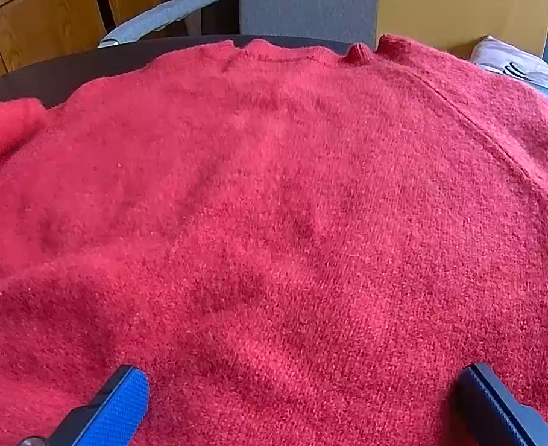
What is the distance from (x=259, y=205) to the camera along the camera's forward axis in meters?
0.158

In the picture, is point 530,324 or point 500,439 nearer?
point 500,439

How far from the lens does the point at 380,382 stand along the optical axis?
0.357 feet

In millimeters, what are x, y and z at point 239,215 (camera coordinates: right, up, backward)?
(-14, 3, -154)

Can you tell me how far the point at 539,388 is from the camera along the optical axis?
0.322 feet

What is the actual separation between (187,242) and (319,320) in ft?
0.198

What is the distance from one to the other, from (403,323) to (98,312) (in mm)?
111

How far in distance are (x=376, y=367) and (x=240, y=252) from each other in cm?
6.5

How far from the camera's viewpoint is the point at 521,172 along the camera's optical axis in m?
0.158

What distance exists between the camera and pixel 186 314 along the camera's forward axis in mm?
129

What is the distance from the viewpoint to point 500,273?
127 mm

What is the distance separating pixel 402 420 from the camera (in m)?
0.101

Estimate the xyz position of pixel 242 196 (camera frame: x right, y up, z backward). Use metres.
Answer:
(-0.014, 0.011, -0.161)

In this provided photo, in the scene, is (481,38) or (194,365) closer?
(194,365)

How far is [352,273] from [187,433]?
80 mm

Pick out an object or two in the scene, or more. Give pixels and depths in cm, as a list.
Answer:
- red sweater (302,256): 13.9 cm

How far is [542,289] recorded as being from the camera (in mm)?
118

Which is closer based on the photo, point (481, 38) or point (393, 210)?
point (393, 210)
